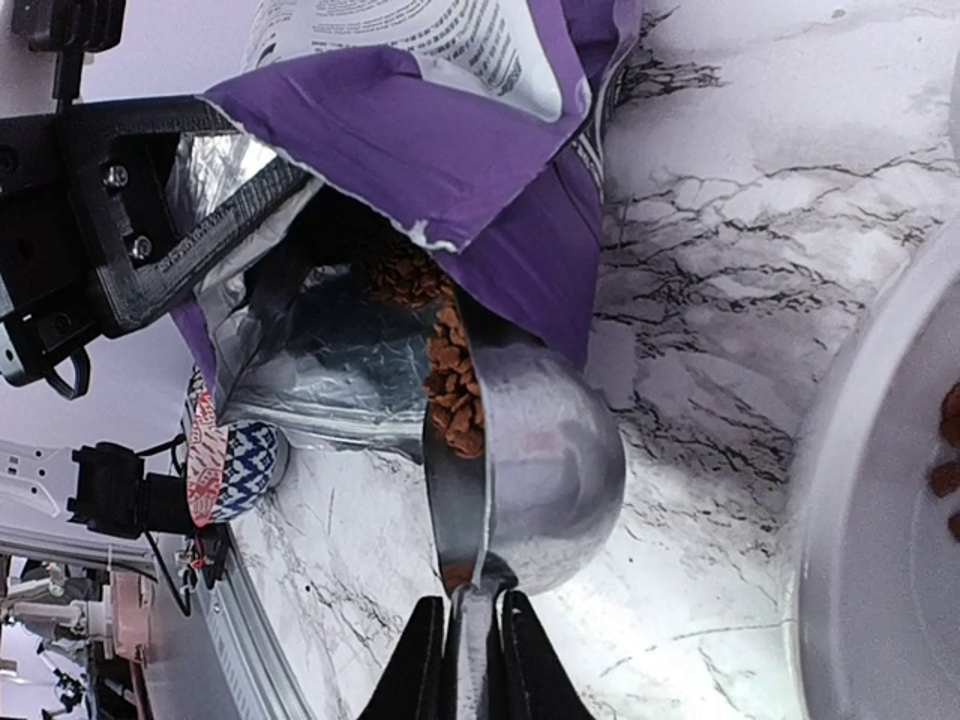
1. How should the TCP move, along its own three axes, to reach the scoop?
9 millimetres right, 26 millimetres up, 3 millimetres forward
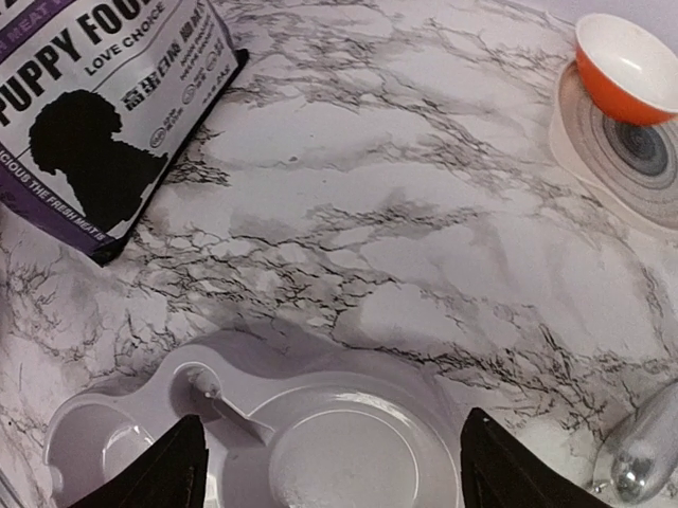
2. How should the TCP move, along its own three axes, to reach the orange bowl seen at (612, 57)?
253 millimetres right, 144 millimetres up, 216 millimetres forward
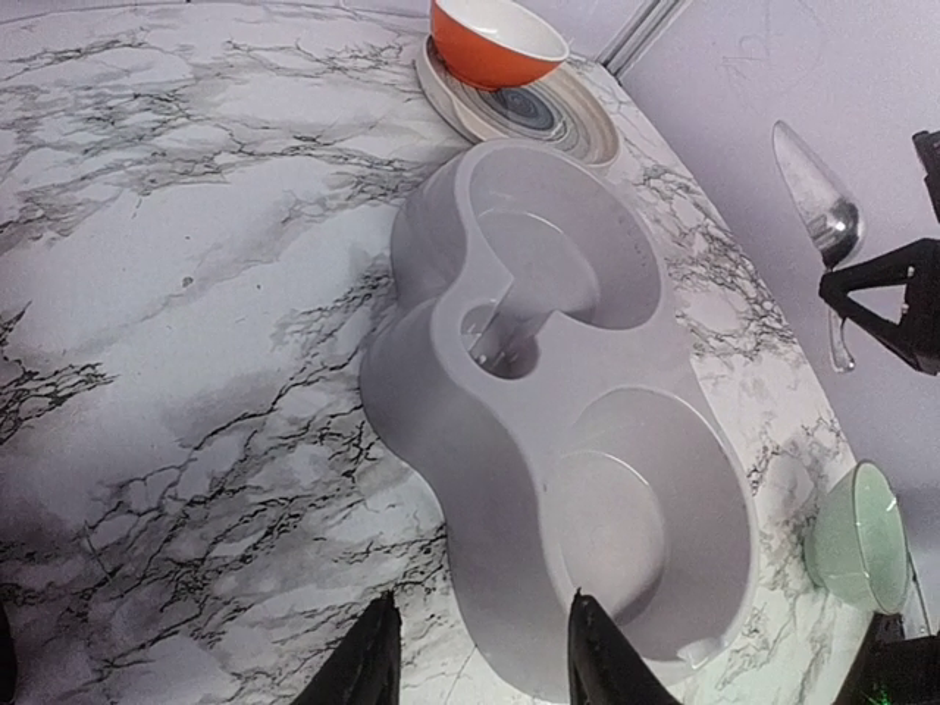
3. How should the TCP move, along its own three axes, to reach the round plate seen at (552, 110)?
62 millimetres right, 123 millimetres up, 387 millimetres forward
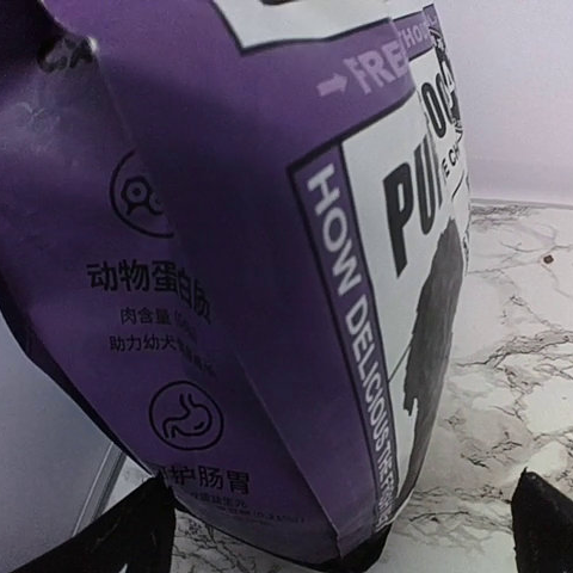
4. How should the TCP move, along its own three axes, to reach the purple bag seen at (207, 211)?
17 millimetres left, 77 millimetres up, 16 millimetres back
